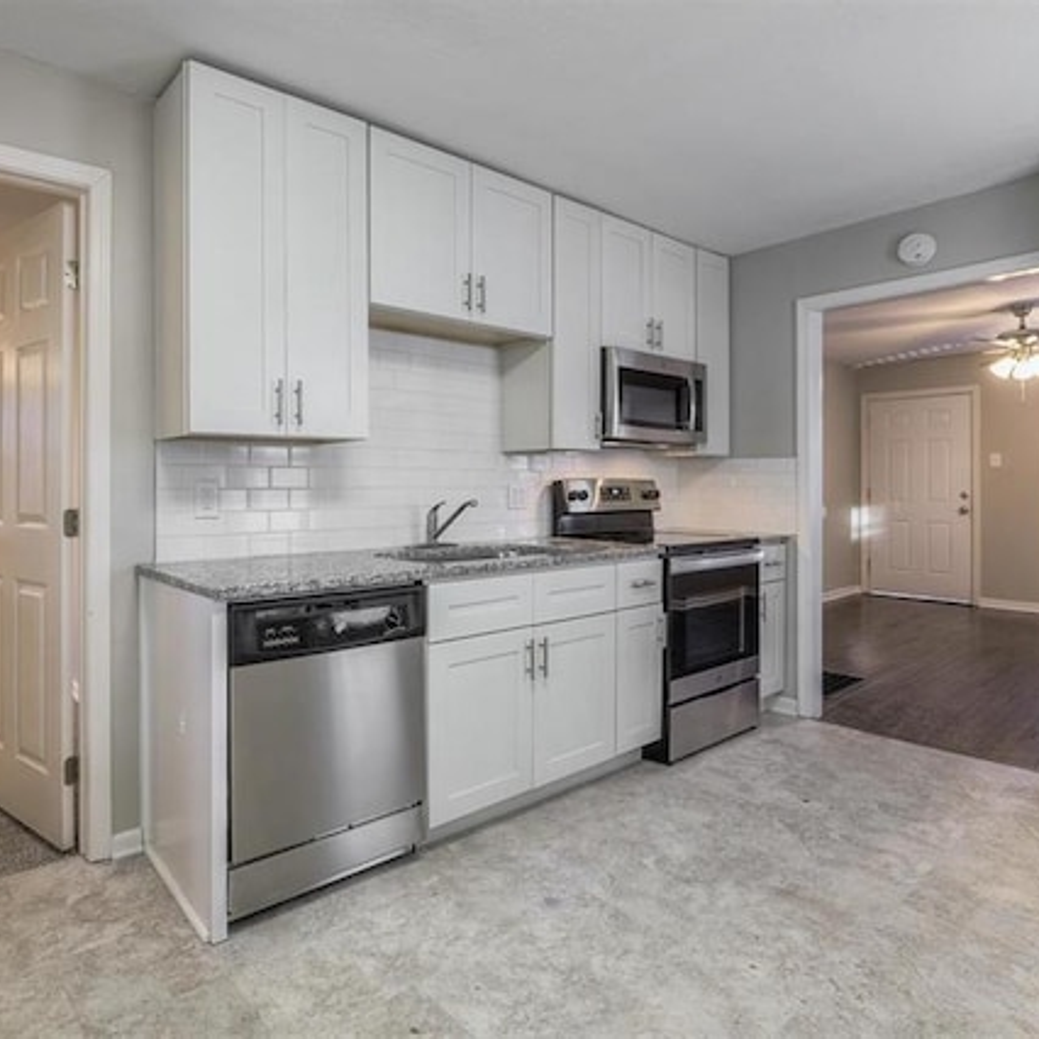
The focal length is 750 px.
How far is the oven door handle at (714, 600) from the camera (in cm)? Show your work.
Edge pixels: (671, 604), (747, 594)
Physical span ≈ 33.8 cm
Span in pixels = √((747 - 671)² + (604 - 594)²) = 77 px
Distance = focal length · physical span / span in pixels = 750 · 33.8 / 77 = 329.2 cm
